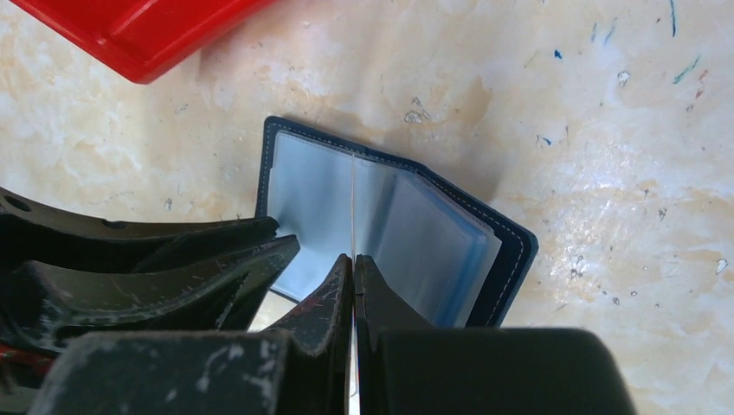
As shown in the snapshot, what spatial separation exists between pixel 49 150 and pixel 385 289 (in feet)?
0.980

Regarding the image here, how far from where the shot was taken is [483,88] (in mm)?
162

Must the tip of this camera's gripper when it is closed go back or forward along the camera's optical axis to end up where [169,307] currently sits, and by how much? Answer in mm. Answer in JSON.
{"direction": "back", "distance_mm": 25}

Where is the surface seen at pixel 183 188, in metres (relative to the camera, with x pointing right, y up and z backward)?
(-0.117, 0.014, -0.236)

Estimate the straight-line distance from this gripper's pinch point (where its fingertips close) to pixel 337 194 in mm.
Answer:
53

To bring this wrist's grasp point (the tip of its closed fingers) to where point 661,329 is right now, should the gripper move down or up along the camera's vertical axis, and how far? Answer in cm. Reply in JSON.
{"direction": "down", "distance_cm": 3.2}

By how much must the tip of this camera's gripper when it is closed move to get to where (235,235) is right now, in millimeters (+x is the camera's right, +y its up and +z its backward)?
(-62, 7, -40)

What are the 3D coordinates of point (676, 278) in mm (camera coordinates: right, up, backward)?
(129, -29, -154)

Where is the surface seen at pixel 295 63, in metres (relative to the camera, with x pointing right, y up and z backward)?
(-0.036, 0.074, -0.189)

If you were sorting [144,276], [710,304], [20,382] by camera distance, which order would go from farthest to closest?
[710,304], [144,276], [20,382]

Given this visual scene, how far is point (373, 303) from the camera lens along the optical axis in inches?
3.69

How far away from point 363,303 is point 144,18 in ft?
0.529

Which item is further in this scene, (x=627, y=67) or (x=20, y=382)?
(x=627, y=67)

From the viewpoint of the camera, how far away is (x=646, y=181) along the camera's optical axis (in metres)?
0.149

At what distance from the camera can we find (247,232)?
0.636 ft

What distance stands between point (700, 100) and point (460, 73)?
3.51 inches

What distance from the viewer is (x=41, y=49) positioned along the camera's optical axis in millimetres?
249

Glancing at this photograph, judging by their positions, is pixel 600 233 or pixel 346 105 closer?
pixel 600 233

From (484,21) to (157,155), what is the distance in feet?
0.670

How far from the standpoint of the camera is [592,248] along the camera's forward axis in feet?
0.533

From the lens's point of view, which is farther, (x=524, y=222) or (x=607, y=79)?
(x=524, y=222)

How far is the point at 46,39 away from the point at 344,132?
0.726 feet

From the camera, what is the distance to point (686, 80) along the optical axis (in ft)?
0.450

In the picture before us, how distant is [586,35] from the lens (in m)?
0.144

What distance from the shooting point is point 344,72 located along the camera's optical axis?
0.594 ft

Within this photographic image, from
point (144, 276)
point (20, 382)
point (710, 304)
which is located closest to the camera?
point (20, 382)

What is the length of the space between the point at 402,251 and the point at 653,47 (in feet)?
0.410
